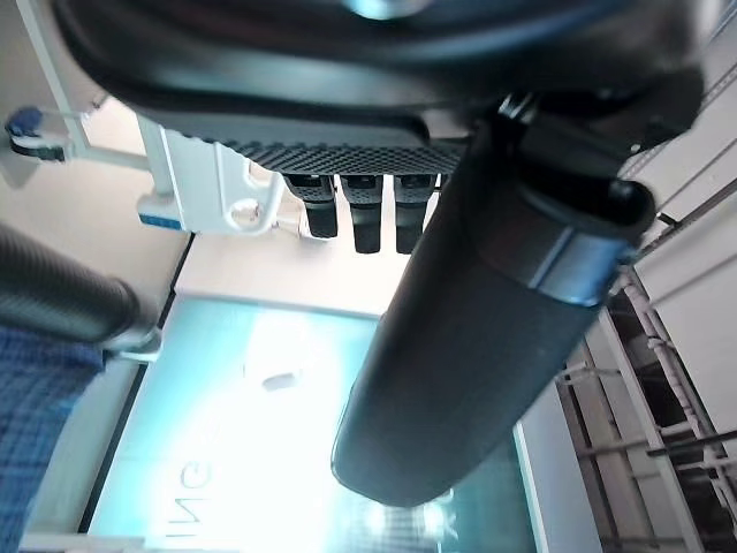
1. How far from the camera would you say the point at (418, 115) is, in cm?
Close to 5.2 centimetres.
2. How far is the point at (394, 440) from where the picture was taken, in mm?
69 millimetres from the camera.
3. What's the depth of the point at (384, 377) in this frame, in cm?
It's 6.6 centimetres away.
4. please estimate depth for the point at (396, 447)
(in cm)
Depth: 6.9 centimetres.
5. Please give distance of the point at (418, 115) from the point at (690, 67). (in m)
I get 0.036 metres.
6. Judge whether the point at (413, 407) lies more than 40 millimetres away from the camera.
yes
